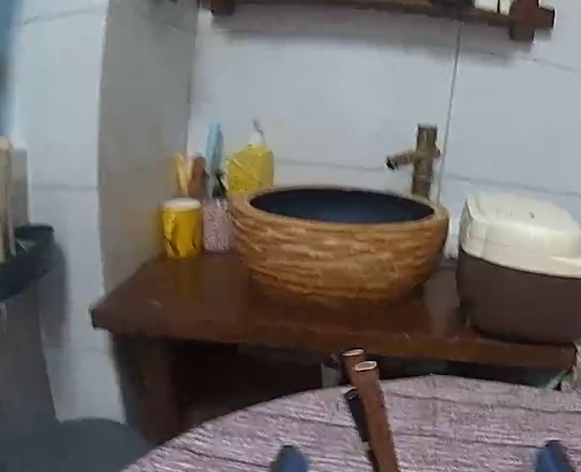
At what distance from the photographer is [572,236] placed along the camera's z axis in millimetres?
659

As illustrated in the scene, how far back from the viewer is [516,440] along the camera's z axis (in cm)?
47.3

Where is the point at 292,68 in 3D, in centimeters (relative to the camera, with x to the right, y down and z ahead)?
(-1.0, -37.5, 113.3)

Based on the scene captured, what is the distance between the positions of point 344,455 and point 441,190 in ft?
2.62

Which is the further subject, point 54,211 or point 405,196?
point 405,196

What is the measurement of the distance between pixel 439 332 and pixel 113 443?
614mm

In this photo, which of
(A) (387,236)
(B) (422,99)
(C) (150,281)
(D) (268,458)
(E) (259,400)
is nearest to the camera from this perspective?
(D) (268,458)

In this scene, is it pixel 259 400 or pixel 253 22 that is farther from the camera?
pixel 253 22

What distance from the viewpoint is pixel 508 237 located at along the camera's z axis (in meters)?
0.67

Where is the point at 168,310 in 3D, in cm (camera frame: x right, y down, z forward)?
(-19.9, 11.3, 81.7)

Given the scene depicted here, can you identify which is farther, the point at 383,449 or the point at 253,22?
the point at 253,22

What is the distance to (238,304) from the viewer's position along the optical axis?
838 mm

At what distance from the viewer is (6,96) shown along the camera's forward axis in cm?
82.7

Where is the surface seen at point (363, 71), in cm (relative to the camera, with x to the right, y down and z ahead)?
(14.6, -36.5, 110.9)

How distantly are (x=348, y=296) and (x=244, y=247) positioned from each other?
191 millimetres

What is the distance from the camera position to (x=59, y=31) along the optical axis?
785mm

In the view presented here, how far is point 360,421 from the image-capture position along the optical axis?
185 millimetres

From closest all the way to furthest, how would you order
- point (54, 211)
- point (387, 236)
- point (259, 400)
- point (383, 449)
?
point (383, 449) → point (387, 236) → point (54, 211) → point (259, 400)

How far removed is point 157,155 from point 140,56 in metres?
0.22

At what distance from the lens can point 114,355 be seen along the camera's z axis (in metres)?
0.92

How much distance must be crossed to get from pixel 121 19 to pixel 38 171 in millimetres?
288

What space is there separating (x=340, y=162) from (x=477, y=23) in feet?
1.44

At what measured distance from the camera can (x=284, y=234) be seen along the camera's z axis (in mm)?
782
